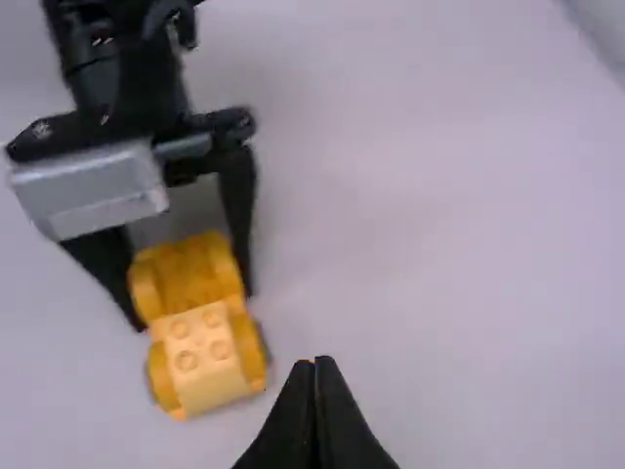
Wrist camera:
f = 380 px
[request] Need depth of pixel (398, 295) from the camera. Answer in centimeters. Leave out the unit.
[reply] 24.7
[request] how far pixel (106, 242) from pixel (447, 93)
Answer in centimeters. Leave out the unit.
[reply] 28.0
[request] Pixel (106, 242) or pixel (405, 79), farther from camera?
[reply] pixel (405, 79)
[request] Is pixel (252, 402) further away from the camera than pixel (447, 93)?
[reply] no
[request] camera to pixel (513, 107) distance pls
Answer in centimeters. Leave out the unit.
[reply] 32.0
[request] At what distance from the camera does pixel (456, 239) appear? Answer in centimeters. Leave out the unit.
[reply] 26.6
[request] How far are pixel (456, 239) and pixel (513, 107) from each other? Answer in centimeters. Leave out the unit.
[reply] 14.1
